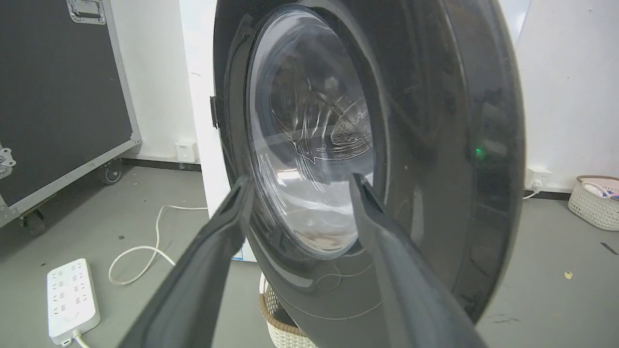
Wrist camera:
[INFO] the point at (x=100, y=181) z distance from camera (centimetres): 111.0
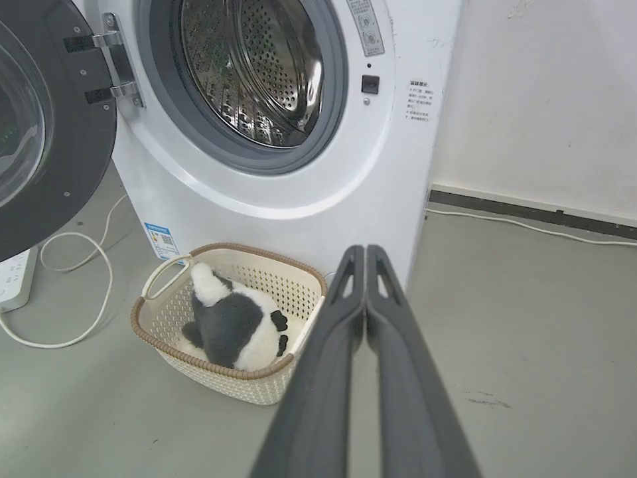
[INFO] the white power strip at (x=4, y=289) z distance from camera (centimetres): 81.1
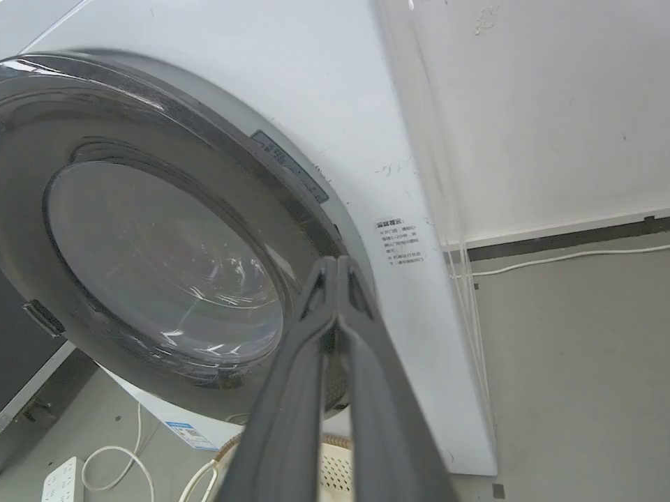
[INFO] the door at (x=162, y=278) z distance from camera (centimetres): 47.0
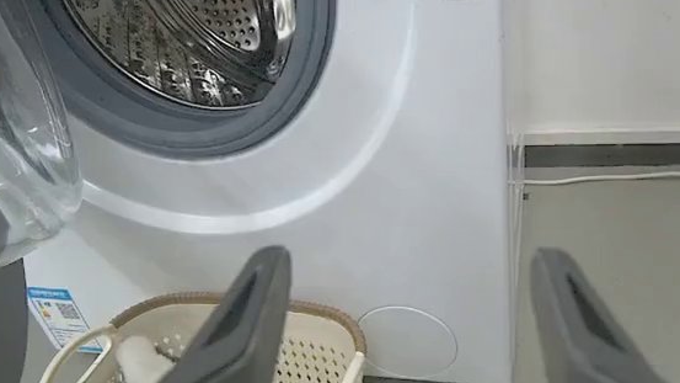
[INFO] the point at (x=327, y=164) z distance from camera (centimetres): 57.4
